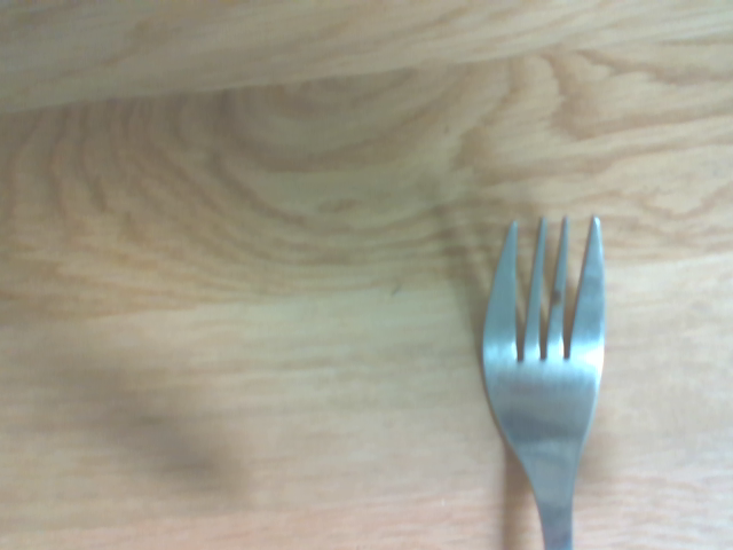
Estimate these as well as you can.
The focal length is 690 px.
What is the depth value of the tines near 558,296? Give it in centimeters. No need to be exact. ~17 centimeters
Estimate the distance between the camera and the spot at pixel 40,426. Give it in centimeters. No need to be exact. ~18 centimeters
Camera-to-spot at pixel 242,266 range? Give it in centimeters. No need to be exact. ~18 centimeters
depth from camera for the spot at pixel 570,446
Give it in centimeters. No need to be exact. ~17 centimeters
